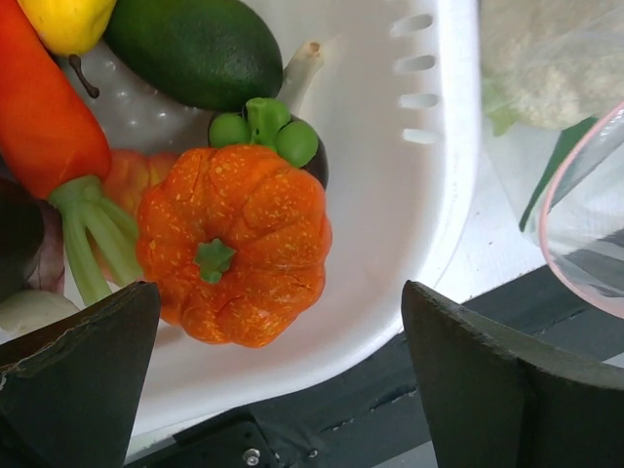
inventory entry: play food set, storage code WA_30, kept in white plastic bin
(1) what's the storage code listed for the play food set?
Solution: the storage code is WA_30.
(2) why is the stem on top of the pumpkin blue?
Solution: the pumpkin's stem is actually green, not blue.
(3) how far to the carrot seen at x=34, y=106 from the fingertips
Answer in millimetres.
Solution: I'd put it at 121 millimetres.
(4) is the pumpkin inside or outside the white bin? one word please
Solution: inside
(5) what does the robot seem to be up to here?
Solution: picking toy vegetables from a bin
